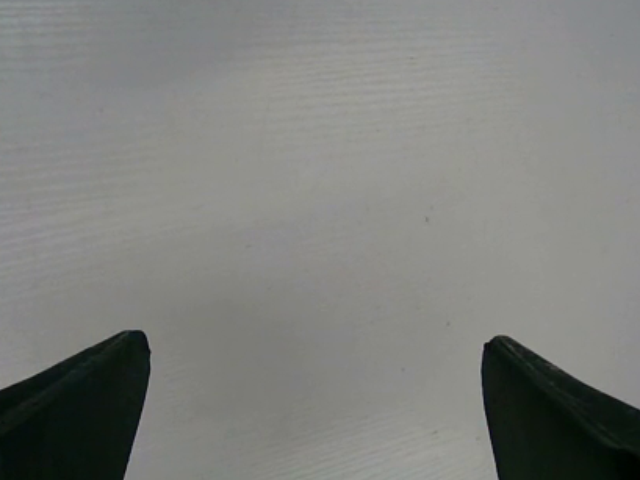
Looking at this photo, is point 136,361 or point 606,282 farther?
point 606,282

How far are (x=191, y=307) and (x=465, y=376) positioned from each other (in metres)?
0.182

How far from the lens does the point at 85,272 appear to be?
29.0 cm

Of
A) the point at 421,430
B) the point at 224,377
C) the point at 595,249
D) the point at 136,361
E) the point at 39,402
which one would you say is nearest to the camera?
the point at 39,402

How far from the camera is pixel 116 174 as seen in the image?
0.288 meters

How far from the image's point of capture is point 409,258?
35.4 centimetres

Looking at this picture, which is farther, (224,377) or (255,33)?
(224,377)

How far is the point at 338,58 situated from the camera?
318 mm

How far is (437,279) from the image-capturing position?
1.193 ft

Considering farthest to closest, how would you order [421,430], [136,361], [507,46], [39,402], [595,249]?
[595,249], [421,430], [507,46], [136,361], [39,402]

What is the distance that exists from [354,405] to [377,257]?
0.090 m

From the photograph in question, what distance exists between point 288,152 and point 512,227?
15.3 centimetres

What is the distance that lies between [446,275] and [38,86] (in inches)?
9.33

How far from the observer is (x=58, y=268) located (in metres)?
0.285

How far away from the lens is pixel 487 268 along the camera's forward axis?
376mm

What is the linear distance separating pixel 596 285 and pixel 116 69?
329 millimetres

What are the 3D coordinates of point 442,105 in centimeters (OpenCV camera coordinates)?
(6.8, -7.5, 34.5)

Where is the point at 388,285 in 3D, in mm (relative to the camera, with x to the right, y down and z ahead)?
(40, 26, 352)

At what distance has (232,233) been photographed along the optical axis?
1.028 feet

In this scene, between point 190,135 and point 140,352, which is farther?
point 190,135

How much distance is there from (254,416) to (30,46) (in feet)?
0.694

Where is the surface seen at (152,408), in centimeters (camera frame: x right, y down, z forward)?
(-8.6, 8.7, 31.3)

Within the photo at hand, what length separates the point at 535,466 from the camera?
0.346 ft
